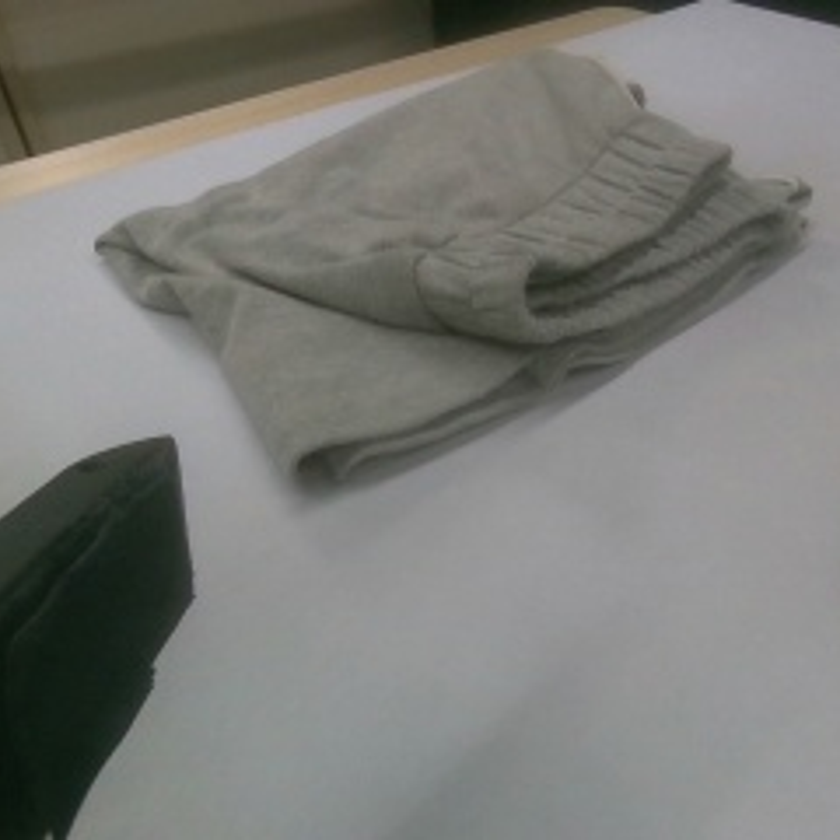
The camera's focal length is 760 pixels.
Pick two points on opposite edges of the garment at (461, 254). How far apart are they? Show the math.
Real size ≈ 20.0 cm
Opposite edges: (214, 359), (724, 144)
Apparent size = √((724 - 214)² + (359 - 144)²) = 553 px
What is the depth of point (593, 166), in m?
0.291
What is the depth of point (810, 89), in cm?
44.0
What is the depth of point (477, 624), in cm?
18.0
